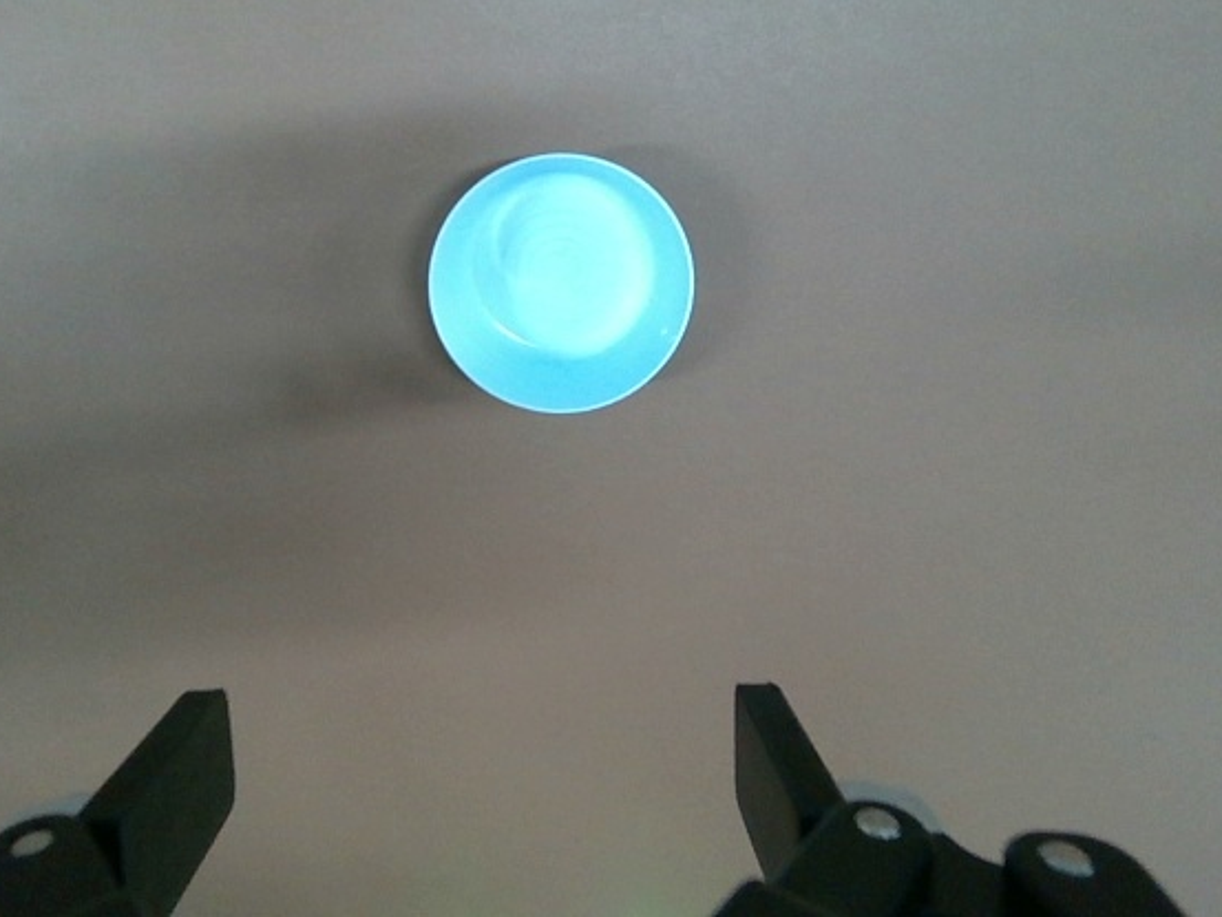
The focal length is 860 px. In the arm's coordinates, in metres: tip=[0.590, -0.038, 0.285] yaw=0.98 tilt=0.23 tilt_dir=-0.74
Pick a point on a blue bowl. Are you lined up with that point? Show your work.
Blue bowl: at (562, 283)
Going straight down, the gripper lands at: (532, 315)
Gap right in the picture ≈ 0.015 m
Gap up in the picture ≈ 0.016 m
Picture right, in the arm's axes = (cos(yaw), sin(yaw)) = (cos(0.98), sin(0.98)) = (0.557, 0.830)
Picture up, in the arm's axes = (-sin(yaw), cos(yaw)) = (-0.830, 0.557)
Move = gap right × picture right + gap up × picture up = 0.015 × (0.557, 0.830) + 0.016 × (-0.830, 0.557) = (-0.005, 0.021) m
Goal = tip + move = (0.590, -0.038) + (-0.005, 0.021) = (0.585, -0.017) m
Length of the move = √((-0.005)² + 0.021²) = 0.022 m
Lined up (within 0.02 m)? 0.022 ≥ 0.02, so no
